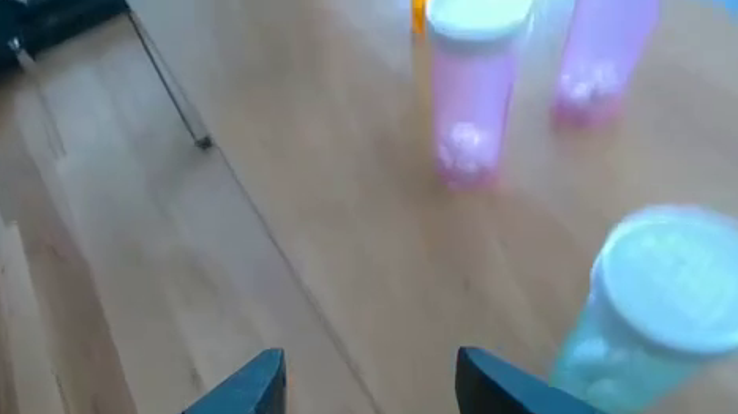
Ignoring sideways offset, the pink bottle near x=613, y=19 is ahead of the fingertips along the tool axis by 0.067 meters.
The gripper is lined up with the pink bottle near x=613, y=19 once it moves 0.070 meters right and 0.074 meters up.
